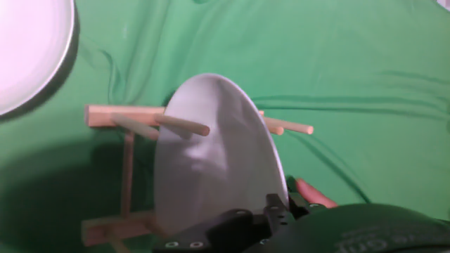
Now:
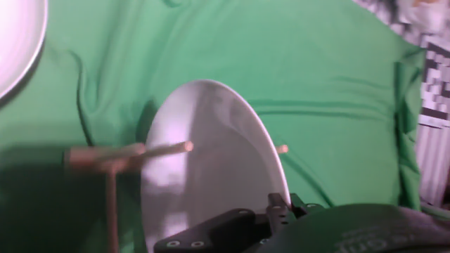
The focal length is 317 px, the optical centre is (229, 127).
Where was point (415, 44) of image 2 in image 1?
out of view
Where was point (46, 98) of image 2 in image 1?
[80, 95]
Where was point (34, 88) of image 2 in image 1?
[69, 86]
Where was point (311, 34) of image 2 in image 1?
[356, 24]
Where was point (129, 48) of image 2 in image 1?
[157, 46]
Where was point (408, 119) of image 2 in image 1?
out of view
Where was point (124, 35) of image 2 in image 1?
[152, 33]
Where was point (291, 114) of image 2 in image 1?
[329, 111]
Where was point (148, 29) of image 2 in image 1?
[176, 26]
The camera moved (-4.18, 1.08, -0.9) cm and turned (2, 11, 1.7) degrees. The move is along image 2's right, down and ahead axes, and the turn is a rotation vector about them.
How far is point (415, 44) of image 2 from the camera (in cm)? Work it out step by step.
Match in image 1: out of view, so can't triangulate
Depth ~ 64.4 cm
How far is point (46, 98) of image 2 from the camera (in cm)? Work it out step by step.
Match in image 1: (80, 95)
Lens distortion: small
Corrected for the turn = (80, 95) rotated by (-2, -11, -1.7) degrees = (-3, 109)
Shift in x = -3 - 46 = -49 px
Pixels from centre = -3 - 229 = -232 px
Depth = (focal length * move right - pixels from centre * move ahead) / shift = (317 * (-4.18) - (-232) * (-0.9)) / (-49) = (-1325.06 - 208.8) / (-49) = -1533.86 / (-49) = 31.3 cm
